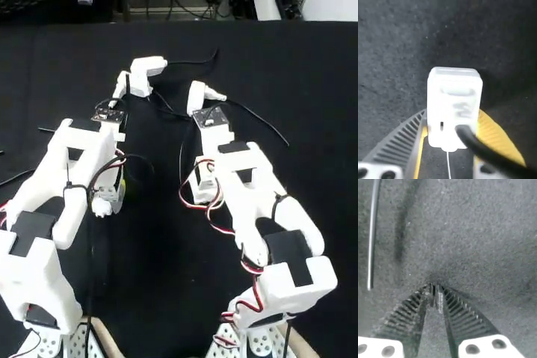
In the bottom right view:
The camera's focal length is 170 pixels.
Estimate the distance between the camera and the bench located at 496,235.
98mm

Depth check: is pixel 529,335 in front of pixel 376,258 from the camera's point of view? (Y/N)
N

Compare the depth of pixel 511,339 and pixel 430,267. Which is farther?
pixel 511,339

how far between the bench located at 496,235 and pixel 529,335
88mm

